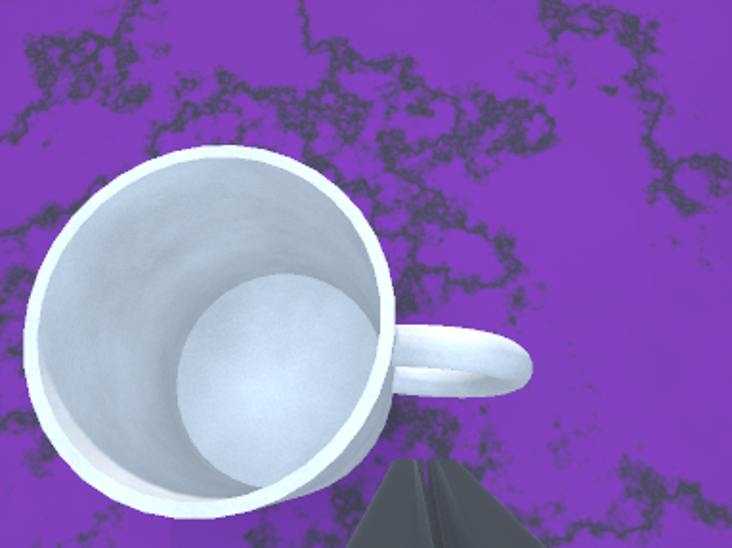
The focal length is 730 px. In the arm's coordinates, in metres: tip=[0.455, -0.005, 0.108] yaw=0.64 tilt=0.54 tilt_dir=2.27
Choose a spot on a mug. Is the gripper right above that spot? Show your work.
Mug: at (230, 337)
Spot straight below the gripper: (407, 473)
Gap right in the image ≈ -0.063 m
Gap up in the image ≈ 0.047 m
Image right, in the arm's axes = (cos(yaw), sin(yaw)) = (cos(0.64), sin(0.64)) = (0.802, 0.597)
Image up, in the arm's axes = (-sin(yaw), cos(yaw)) = (-0.597, 0.802)
Move = gap right × image right + gap up × image up = -0.063 × (0.802, 0.597) + 0.047 × (-0.597, 0.802) = (-0.079, 0.000) m
Goal = tip + move = (0.455, -0.005) + (-0.079, 0.000) = (0.376, -0.005) m
Length of the move = √((-0.079)² + 0.000²) = 0.079 m
Lined up (within 0.02 m)? 0.079 ≥ 0.02, so no
